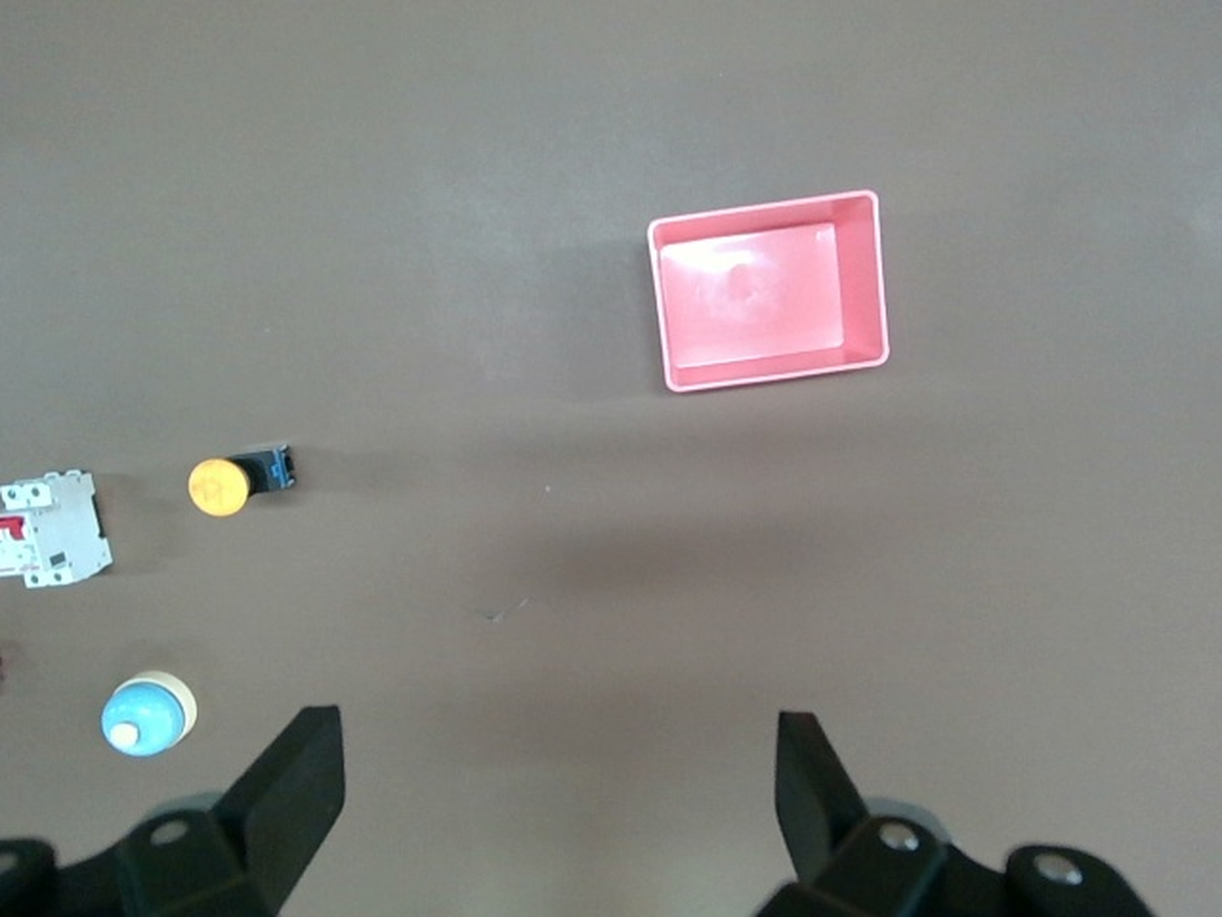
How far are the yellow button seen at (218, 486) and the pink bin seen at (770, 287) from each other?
40 centimeters.

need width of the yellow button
4 centimeters.

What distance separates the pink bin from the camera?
53 centimeters.

